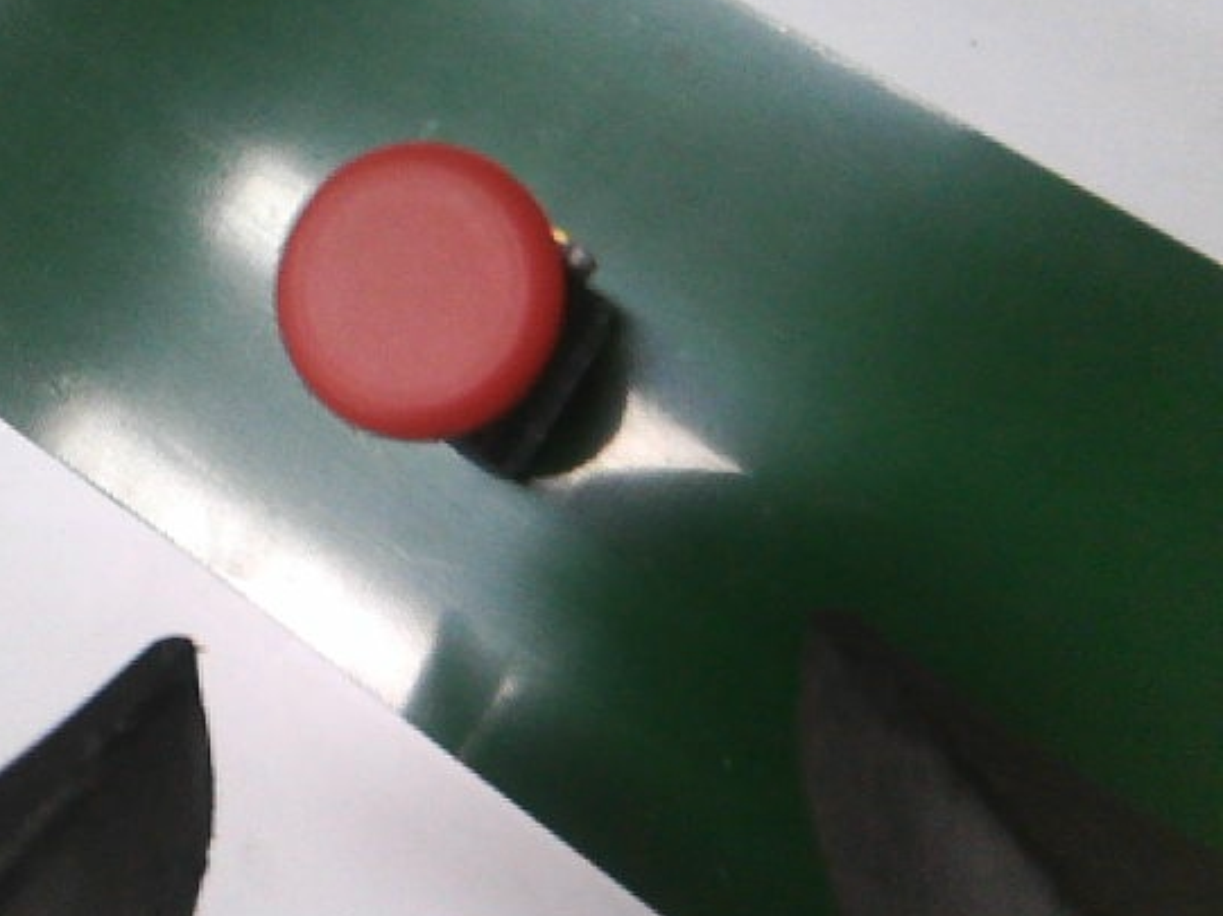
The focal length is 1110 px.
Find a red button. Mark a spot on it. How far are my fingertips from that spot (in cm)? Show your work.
Where the fingertips would meet: pixel (521, 714), depth ≈ 11.7 cm
Red button: pixel (421, 274), depth ≈ 14.2 cm
Forward = object depth - fingertip depth = 14.2 - 11.7 = 2.5 cm
Right of the fingertips ≈ -1.2 cm
Down from the fingertips ≈ -4.9 cm
Straight-line distance = sqrt(forward^2 + right^2 + down^2) = sqrt(2.5^2 + (-1.2)^2 + (-4.9)^2) = 5.6 cm
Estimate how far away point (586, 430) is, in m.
0.21
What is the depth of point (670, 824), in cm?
20.3
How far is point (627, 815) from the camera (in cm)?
20.4
